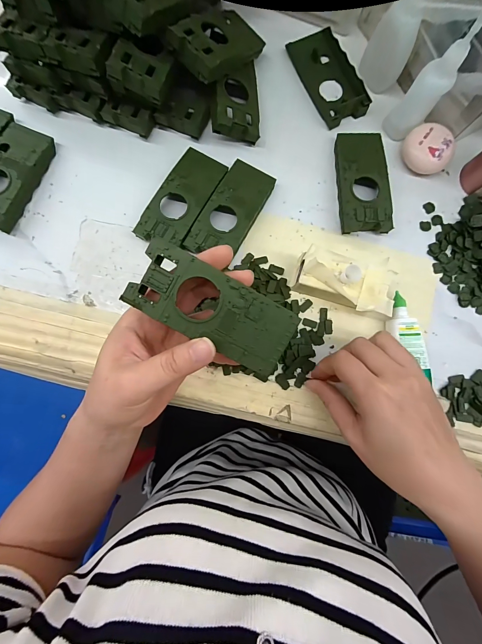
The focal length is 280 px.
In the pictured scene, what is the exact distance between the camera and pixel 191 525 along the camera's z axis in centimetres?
19.7

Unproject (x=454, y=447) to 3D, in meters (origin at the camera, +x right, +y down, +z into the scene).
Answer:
(0.149, 0.088, 0.199)

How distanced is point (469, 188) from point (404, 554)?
629 mm

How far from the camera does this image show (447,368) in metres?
0.278

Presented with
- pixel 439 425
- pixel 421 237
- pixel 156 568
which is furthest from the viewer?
pixel 421 237

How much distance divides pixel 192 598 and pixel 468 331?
12.45 inches

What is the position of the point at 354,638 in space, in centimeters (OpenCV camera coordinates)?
(6.4, 17.7, 15.9)

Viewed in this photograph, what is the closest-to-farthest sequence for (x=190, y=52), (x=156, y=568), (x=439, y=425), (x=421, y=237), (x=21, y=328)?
(x=156, y=568) → (x=439, y=425) → (x=190, y=52) → (x=21, y=328) → (x=421, y=237)

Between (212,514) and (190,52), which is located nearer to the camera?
(212,514)

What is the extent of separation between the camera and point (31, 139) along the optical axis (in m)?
0.279

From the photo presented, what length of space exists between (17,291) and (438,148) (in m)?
0.433

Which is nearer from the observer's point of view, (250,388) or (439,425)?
(439,425)

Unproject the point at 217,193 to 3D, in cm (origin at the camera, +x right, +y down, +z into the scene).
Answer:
(-2.2, -12.3, 27.3)

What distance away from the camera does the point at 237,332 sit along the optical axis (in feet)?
0.592

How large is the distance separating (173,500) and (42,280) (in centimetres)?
23.5

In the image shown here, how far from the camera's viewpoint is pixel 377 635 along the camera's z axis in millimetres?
162

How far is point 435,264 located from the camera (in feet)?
0.947

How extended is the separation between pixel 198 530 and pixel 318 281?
210 mm

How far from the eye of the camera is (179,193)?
27.1 cm

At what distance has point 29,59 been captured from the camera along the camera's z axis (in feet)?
0.828

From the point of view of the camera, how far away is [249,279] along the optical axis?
0.193 metres

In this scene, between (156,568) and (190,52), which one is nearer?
(156,568)

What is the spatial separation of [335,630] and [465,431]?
20.2 centimetres
